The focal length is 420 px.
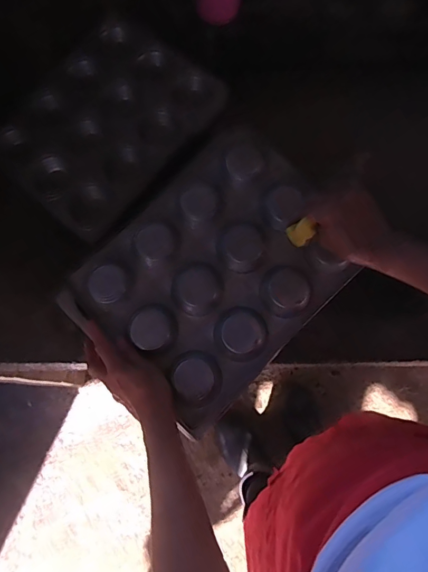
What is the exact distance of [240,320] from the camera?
19.74 inches

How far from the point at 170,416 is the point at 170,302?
134 millimetres

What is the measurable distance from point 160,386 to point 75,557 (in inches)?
40.89

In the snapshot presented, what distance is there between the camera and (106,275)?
0.51m

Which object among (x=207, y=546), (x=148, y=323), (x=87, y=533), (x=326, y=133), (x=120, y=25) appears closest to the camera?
(x=207, y=546)

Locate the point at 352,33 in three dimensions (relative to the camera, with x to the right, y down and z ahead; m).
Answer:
(0.247, -0.448, 0.737)

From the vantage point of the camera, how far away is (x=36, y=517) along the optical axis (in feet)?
4.04

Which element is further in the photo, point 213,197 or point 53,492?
point 53,492

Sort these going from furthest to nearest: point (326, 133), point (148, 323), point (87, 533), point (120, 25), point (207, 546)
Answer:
point (87, 533), point (326, 133), point (120, 25), point (148, 323), point (207, 546)

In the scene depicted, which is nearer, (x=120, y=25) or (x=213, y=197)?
(x=213, y=197)

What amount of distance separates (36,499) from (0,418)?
285mm

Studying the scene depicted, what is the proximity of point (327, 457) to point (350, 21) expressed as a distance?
2.333ft

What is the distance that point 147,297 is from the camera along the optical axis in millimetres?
514

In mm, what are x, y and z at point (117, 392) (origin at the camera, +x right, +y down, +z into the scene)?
(-111, 123, 483)

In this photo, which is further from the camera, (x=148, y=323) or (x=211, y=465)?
(x=211, y=465)

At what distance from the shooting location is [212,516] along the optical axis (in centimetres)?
122.3

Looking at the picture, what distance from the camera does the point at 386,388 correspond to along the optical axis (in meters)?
1.28

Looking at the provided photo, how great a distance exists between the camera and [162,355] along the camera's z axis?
0.50m

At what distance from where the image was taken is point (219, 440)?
1238 mm

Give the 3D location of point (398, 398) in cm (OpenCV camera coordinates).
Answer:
(55.8, 33.9, 126.9)

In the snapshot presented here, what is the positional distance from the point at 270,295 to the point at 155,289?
14.2cm

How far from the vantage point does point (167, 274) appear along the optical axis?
52.0cm

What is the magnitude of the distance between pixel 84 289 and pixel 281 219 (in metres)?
0.26
